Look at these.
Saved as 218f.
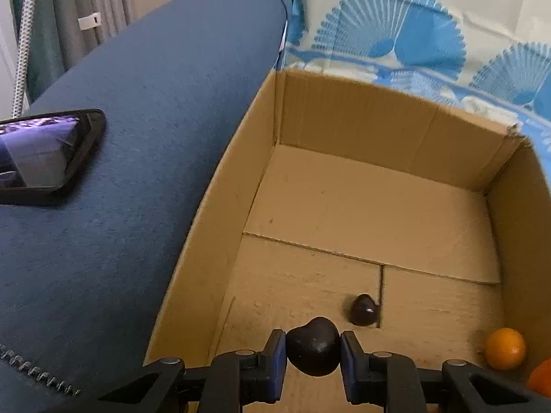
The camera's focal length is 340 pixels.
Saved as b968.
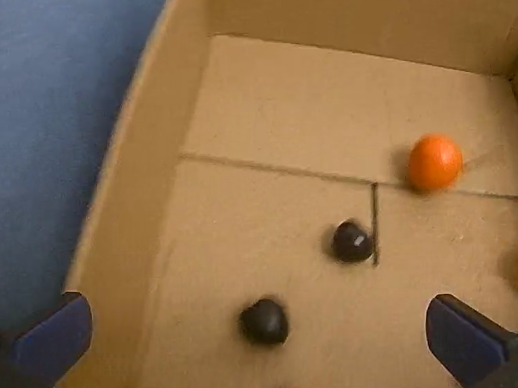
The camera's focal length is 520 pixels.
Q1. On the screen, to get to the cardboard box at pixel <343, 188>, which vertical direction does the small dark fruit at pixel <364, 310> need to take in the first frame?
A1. up

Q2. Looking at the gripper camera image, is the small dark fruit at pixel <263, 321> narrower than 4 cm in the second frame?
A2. yes

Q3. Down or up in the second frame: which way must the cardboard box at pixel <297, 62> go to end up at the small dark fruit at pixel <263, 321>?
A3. down

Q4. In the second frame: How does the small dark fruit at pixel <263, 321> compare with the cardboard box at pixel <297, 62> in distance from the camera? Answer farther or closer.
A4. closer

